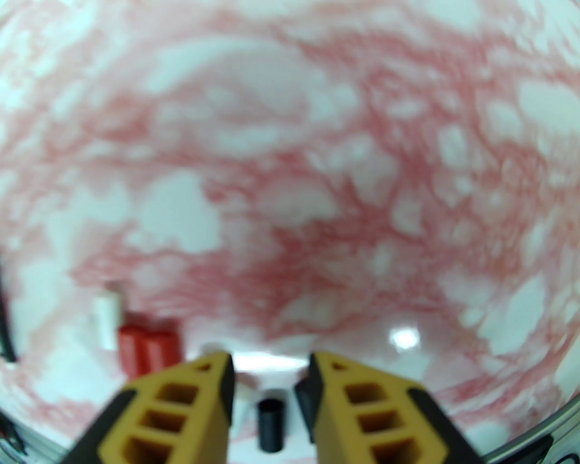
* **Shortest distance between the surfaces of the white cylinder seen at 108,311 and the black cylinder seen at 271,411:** 0.081 m
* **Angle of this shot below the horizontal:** 83 deg
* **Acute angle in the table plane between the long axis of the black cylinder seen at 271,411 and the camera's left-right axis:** 89 deg
